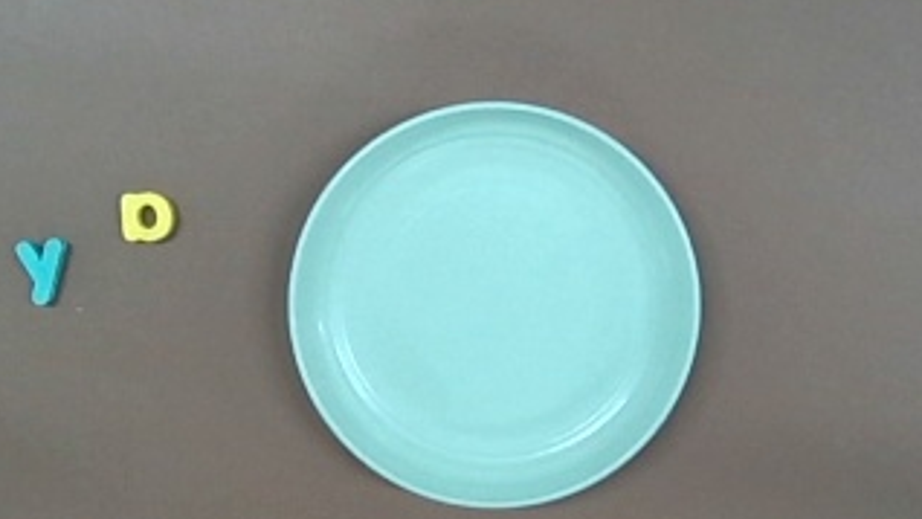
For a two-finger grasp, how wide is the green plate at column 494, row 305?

About 7.9 in across.

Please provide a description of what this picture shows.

The picture shows an empty, light turquoise round plate on a plain brownish-grey surface, with a yellow letter D and a blue letter Y to its left.

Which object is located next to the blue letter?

The yellow letter is next to the blue letter.

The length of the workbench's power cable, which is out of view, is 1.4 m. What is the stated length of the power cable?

The stated length of the power cable is 1.4 m.

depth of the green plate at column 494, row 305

About 22.1 in.

